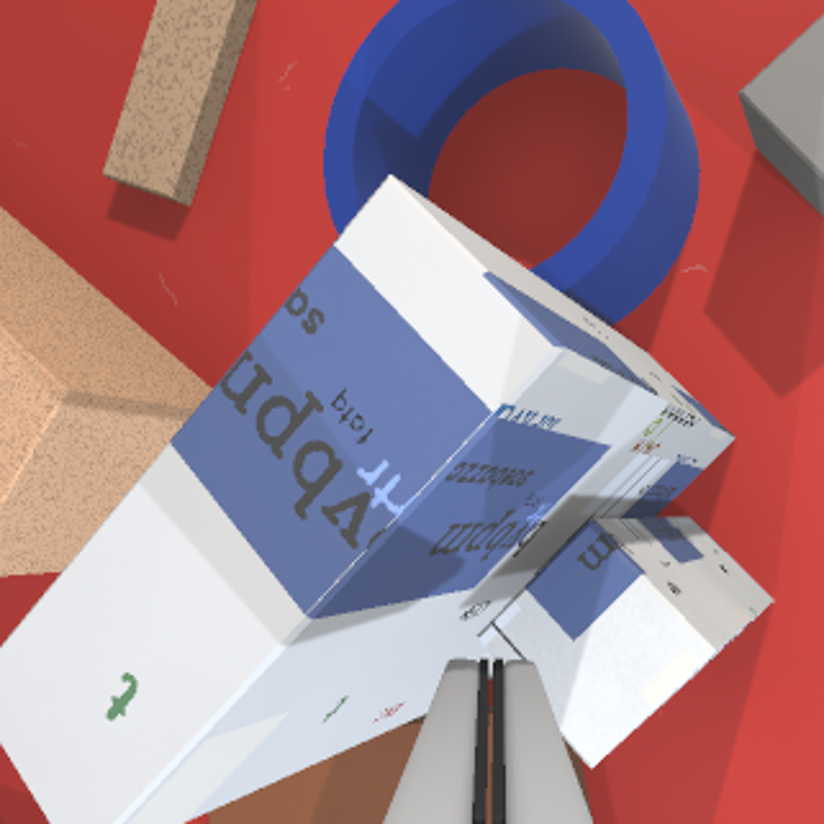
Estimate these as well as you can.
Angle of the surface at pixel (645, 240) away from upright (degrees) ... 0°
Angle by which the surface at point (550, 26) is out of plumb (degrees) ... 0°
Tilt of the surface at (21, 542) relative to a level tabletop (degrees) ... 90°
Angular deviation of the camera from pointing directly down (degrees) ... 27°
